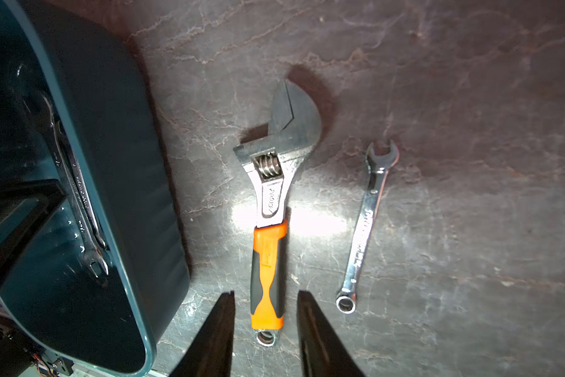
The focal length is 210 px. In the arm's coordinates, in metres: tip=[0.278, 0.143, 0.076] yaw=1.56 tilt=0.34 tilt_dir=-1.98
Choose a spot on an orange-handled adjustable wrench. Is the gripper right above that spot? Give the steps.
Orange-handled adjustable wrench: pixel (268, 209)
Where the gripper would land: (293, 229)
Error right in the picture ≈ -0.015 m
Error up in the picture ≈ 0.017 m
Picture right, in the arm's axes = (cos(yaw), sin(yaw)) = (cos(1.56), sin(1.56)) = (0.011, 1.000)
Picture up, in the arm's axes = (-sin(yaw), cos(yaw)) = (-1.000, 0.011)
Move = error right * picture right + error up * picture up = -0.015 * (0.011, 1.000) + 0.017 * (-1.000, 0.011) = (-0.017, -0.015) m
New position = tip + move = (0.278, 0.143) + (-0.017, -0.015) = (0.261, 0.128) m
Length of the move = sqrt((-0.017)^2 + (-0.015)^2) = 0.023 m
Lined up (within 0.02 m)? 0.023 >= 0.02, so no
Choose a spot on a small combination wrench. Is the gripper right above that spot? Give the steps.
Small combination wrench: pixel (365, 225)
Where the gripper would land: (293, 229)
Error right in the picture ≈ 0.048 m
Error up in the picture ≈ 0.012 m
Picture right, in the arm's axes = (cos(yaw), sin(yaw)) = (cos(1.56), sin(1.56)) = (0.011, 1.000)
Picture up, in the arm's axes = (-sin(yaw), cos(yaw)) = (-1.000, 0.011)
Move = error right * picture right + error up * picture up = 0.048 * (0.011, 1.000) + 0.012 * (-1.000, 0.011) = (-0.011, 0.048) m
New position = tip + move = (0.278, 0.143) + (-0.011, 0.048) = (0.267, 0.191) m
Length of the move = sqrt((-0.011)^2 + 0.048^2) = 0.049 m
Lined up (within 0.02 m)? 0.049 >= 0.02, so no
